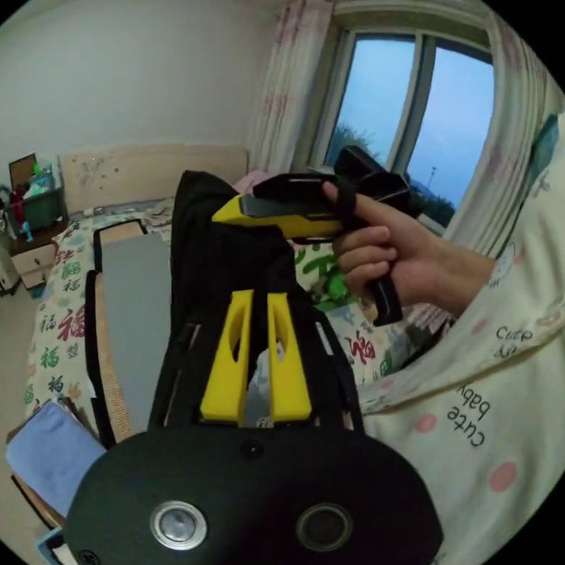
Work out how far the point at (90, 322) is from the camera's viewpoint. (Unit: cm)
75 cm.
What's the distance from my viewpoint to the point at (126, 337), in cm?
78 cm.
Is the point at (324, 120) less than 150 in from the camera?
Yes.
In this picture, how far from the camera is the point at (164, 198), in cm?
215 cm.
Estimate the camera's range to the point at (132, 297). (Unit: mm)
978 mm.
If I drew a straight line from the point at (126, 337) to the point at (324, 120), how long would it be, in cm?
256 cm.
